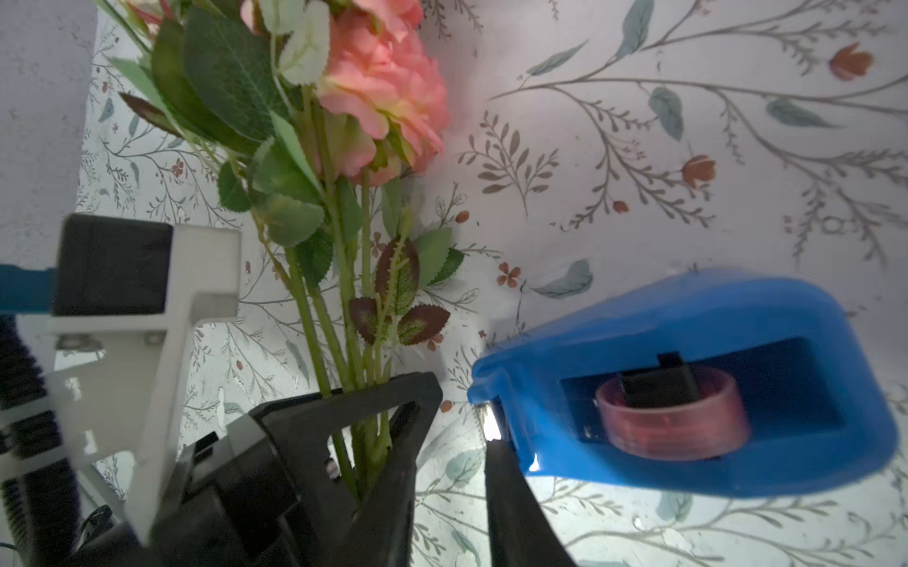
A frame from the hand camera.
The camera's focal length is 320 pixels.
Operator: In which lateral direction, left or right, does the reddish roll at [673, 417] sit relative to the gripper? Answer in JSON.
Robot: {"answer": "right"}
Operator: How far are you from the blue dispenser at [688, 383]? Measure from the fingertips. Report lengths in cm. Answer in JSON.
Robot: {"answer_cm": 7.0}
